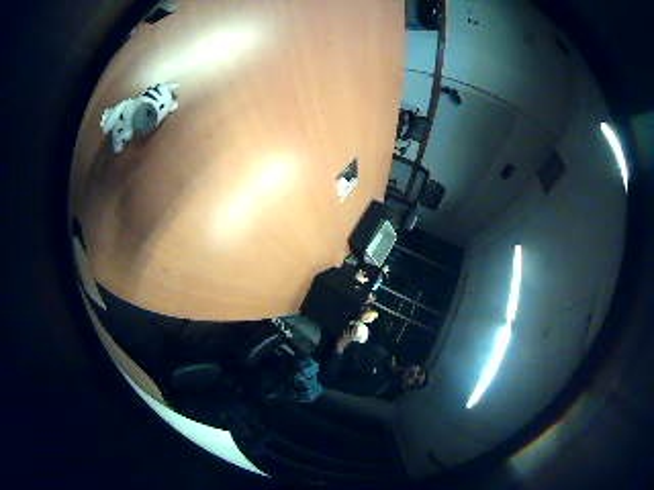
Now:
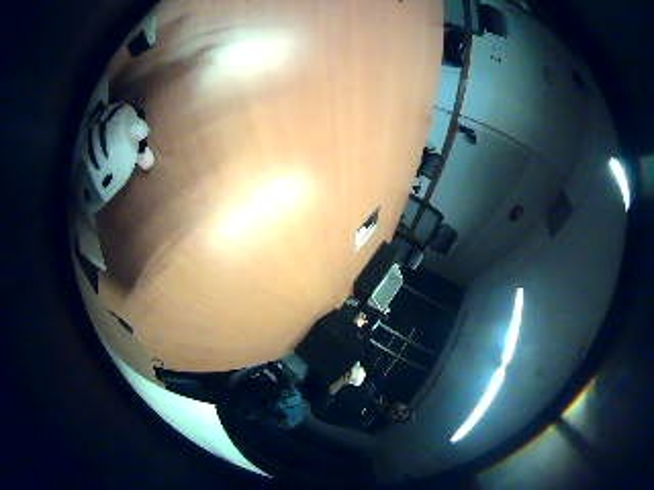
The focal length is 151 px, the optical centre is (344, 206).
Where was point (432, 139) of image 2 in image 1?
[416, 103]
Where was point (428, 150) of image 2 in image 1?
[413, 113]
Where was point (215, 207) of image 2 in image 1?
[219, 144]
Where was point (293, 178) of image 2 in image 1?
[267, 125]
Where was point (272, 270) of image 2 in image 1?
[261, 201]
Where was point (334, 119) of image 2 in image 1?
[292, 84]
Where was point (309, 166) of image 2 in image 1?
[278, 117]
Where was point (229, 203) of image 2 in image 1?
[227, 141]
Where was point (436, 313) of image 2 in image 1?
[438, 275]
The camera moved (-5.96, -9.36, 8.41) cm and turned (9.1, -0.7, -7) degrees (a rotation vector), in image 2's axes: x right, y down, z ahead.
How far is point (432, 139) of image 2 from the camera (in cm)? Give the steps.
Same point in image 1: (416, 103)
Lens distortion: too large to triangulate
Estimated depth: about 201.4 cm
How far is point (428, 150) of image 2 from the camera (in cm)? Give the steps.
Same point in image 1: (413, 113)
Lens distortion: too large to triangulate
Estimated depth: about 206.4 cm
